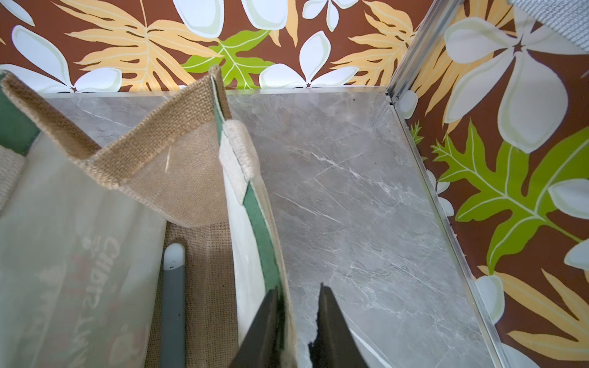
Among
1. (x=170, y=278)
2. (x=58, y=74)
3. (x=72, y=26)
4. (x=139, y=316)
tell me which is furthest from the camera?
(x=58, y=74)

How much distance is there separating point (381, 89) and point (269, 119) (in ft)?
0.98

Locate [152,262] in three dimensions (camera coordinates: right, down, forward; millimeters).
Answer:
(-181, 95, 265)

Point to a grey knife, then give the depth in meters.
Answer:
(174, 303), 0.263 meters

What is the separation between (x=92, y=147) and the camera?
12.7cm

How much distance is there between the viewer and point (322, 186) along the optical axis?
37.3cm

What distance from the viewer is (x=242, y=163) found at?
11.0 cm

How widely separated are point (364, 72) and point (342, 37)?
0.347 ft

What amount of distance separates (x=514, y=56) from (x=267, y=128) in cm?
39.0

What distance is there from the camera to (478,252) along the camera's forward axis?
14.15 inches

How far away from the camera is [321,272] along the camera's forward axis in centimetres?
31.3

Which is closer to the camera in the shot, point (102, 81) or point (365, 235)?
point (365, 235)

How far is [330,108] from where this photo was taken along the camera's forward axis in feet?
1.50

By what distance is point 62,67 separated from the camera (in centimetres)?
39.5

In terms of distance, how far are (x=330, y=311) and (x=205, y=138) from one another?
13.5cm

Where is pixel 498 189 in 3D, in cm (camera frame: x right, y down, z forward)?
(31.8, 0.9, 32.0)

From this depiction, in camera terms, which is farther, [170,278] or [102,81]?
[102,81]

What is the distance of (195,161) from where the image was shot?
168mm
